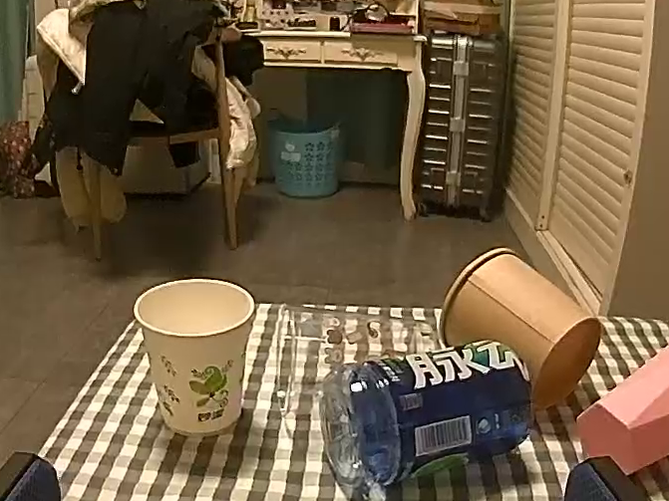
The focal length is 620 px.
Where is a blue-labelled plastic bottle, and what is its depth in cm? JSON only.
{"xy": [425, 421], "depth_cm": 30.6}
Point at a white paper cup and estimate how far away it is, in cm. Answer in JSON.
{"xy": [195, 369], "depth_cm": 34.3}
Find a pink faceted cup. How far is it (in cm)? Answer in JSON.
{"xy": [659, 408], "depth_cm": 31.0}
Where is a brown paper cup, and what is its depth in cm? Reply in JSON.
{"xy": [519, 324], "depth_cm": 39.2}
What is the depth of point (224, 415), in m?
0.369
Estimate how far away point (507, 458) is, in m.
0.350
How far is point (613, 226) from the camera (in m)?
1.329
